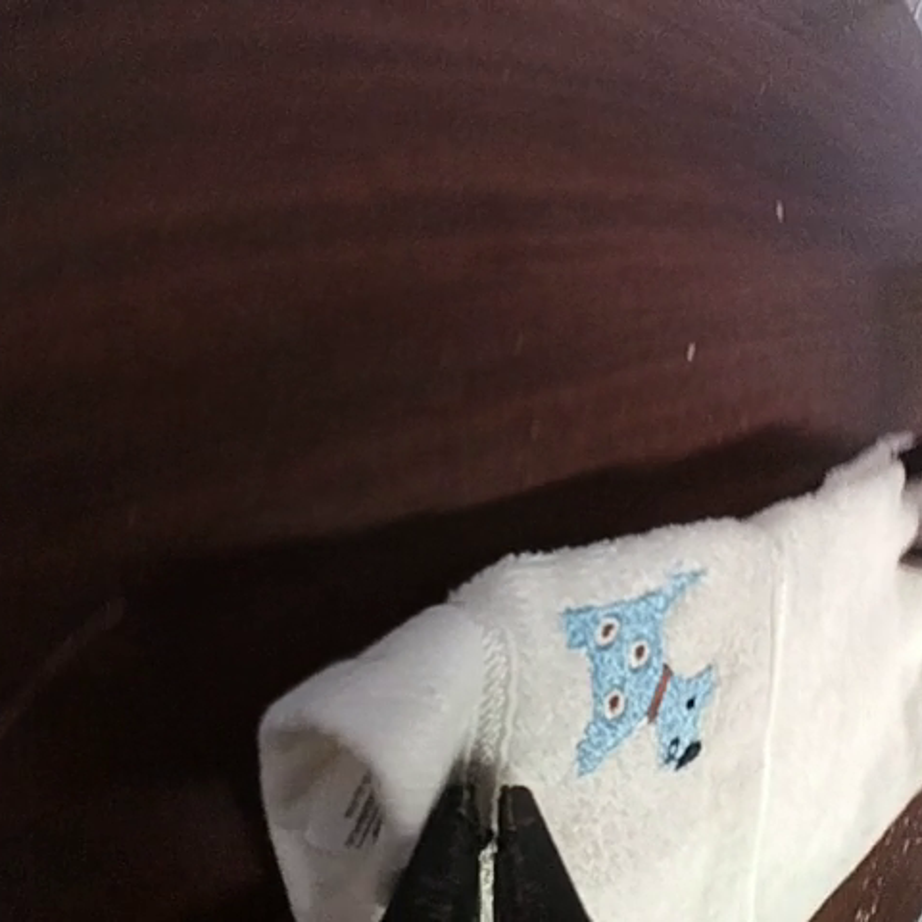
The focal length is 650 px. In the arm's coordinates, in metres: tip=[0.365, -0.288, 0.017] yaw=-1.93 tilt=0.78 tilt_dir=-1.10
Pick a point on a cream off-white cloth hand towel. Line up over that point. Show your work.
Cream off-white cloth hand towel: at (721, 700)
Going straight down, the gripper lands at: (457, 798)
Offset right in the picture ≈ 0.058 m
Offset up in the picture ≈ 0.011 m
Picture right, in the arm's axes = (cos(yaw), sin(yaw)) = (cos(-1.93), sin(-1.93)) = (-0.352, -0.936)
Picture up, in the arm's axes = (-sin(yaw), cos(yaw)) = (0.936, -0.352)
Move = offset right × picture right + offset up × picture up = 0.058 × (-0.352, -0.936) + 0.011 × (0.936, -0.352) = (-0.010, -0.058) m
Goal = tip + move = (0.365, -0.288) + (-0.010, -0.058) = (0.355, -0.346) m
Length of the move = √((-0.010)² + (-0.058)²) = 0.059 m
Already lined up (within 0.02 m)? 0.059 ≥ 0.02, so no
